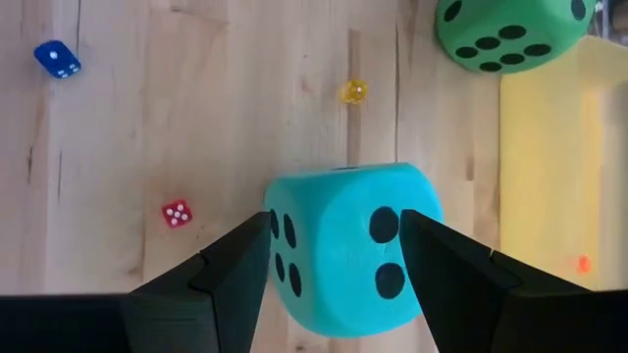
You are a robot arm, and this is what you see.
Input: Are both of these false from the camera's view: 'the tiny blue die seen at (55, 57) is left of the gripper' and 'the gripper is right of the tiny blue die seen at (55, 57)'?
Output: no
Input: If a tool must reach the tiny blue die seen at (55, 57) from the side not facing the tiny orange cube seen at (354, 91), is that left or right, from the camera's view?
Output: left
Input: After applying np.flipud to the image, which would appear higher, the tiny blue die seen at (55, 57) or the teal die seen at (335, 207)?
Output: the teal die
